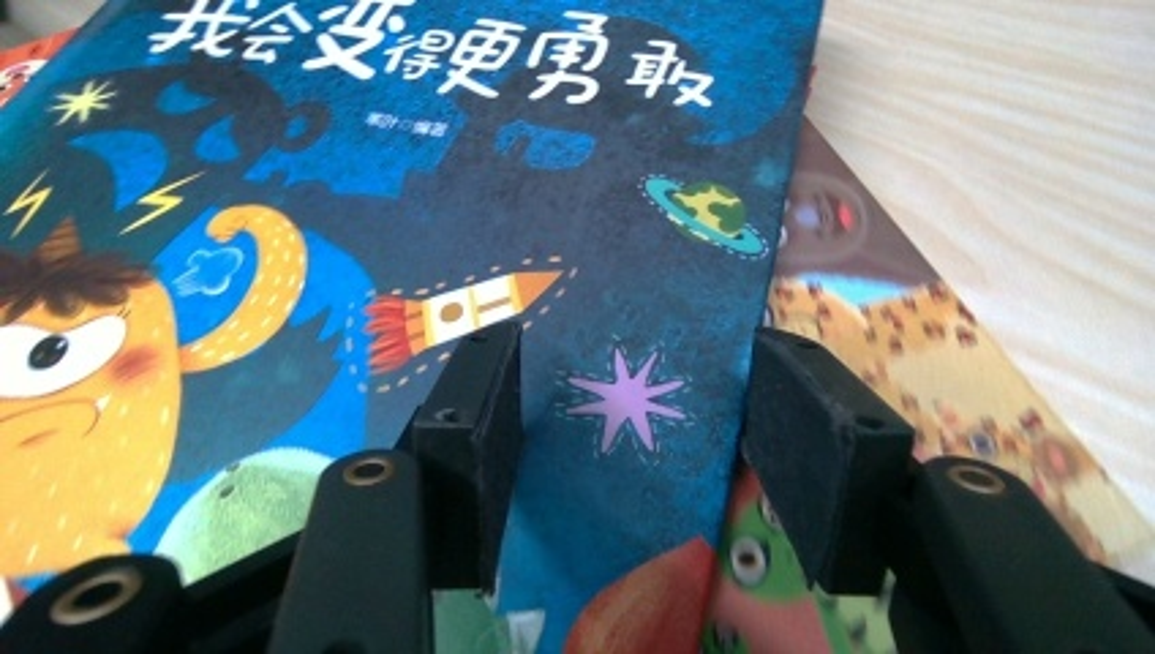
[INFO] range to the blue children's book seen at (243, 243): 13 cm.
